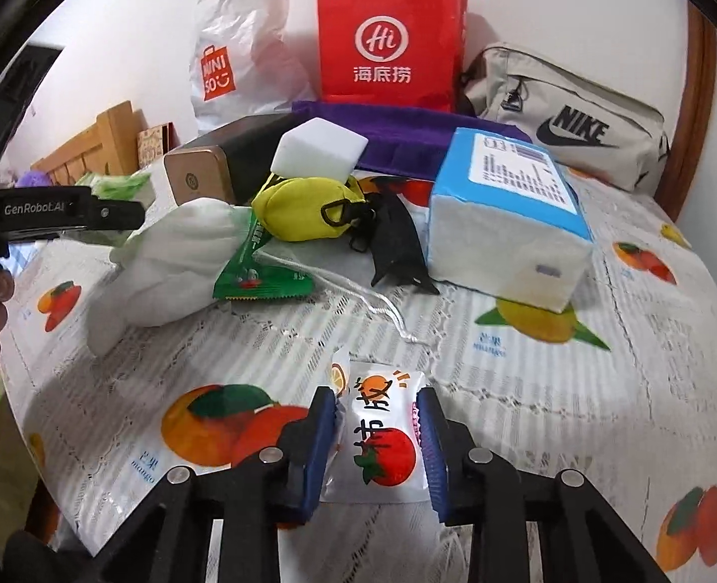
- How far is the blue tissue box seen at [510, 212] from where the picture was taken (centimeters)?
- 13.2 cm.
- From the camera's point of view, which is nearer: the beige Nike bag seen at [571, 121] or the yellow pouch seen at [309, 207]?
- The yellow pouch.
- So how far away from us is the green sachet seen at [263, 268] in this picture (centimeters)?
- 16.9 cm.
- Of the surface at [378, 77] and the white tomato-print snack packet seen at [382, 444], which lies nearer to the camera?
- The white tomato-print snack packet seen at [382, 444].
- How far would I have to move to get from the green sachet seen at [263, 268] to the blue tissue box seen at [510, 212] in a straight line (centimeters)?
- 13.3 cm.
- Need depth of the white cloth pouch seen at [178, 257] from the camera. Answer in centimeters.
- 15.4 cm.
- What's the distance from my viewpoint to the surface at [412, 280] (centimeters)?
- 16.9 cm.
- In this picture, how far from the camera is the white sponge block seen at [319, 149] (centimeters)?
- 17.8 cm.
